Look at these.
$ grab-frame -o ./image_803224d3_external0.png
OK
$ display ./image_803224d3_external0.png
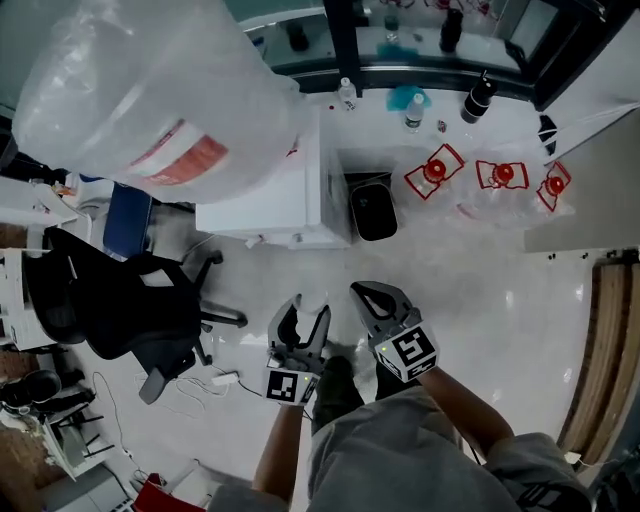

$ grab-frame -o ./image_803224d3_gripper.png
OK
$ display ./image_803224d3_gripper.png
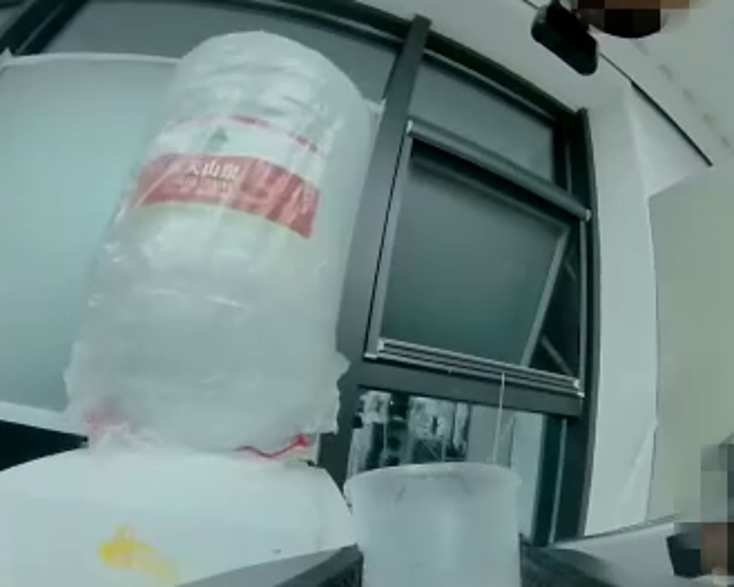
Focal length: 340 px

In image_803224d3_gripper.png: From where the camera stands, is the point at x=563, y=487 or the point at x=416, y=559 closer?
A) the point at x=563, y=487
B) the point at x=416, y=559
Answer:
B
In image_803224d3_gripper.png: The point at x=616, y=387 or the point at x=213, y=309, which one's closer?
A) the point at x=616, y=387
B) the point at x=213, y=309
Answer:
B
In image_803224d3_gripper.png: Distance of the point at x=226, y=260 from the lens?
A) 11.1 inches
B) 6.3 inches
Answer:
A
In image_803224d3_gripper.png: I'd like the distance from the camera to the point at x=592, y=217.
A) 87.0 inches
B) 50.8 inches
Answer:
B
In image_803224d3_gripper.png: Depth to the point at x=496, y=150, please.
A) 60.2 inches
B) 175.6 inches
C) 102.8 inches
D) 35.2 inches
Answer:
A
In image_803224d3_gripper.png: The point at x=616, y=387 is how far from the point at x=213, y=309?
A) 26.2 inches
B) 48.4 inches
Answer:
B
